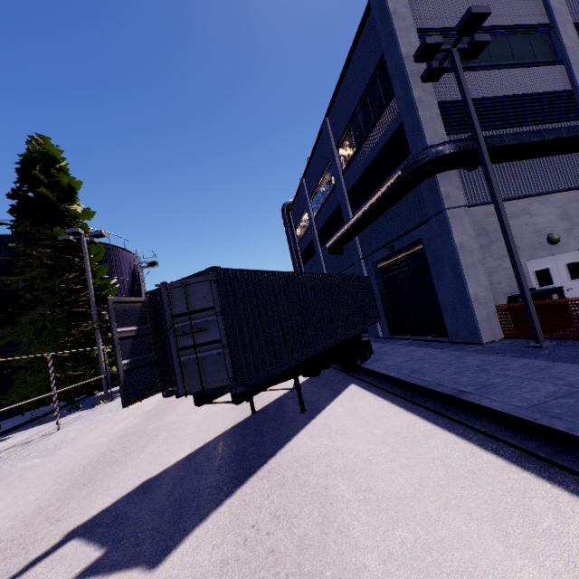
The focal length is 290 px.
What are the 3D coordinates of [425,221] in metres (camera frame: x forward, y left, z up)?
(11.81, -5.56, 2.79)

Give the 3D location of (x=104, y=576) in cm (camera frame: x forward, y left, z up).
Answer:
(341, 218, -338)

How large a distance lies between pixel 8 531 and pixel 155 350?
11.8 feet

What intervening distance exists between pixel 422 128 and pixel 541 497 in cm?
1180

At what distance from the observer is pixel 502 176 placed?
11609 mm

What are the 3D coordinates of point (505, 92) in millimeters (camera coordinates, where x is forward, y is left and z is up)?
(12211, -9101, 8300)

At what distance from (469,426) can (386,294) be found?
41.7ft

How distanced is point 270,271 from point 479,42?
34.0ft

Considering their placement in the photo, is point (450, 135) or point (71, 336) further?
point (71, 336)

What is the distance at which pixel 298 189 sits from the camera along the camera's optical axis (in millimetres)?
29672

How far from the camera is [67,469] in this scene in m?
7.23

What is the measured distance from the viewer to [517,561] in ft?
8.31

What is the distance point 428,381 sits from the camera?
23.1ft

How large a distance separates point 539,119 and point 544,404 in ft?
44.4

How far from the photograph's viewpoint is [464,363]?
800 cm

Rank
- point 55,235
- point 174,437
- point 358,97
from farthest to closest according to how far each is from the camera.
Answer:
point 55,235 → point 358,97 → point 174,437

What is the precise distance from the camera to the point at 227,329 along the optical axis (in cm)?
547

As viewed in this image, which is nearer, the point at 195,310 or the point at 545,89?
the point at 195,310

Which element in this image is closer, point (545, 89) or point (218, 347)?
point (218, 347)

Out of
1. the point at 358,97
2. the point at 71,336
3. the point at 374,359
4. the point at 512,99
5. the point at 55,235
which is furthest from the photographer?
the point at 55,235

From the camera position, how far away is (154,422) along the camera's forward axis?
10.1 meters

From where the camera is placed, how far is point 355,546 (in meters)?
3.05

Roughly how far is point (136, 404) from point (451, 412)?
14041 millimetres
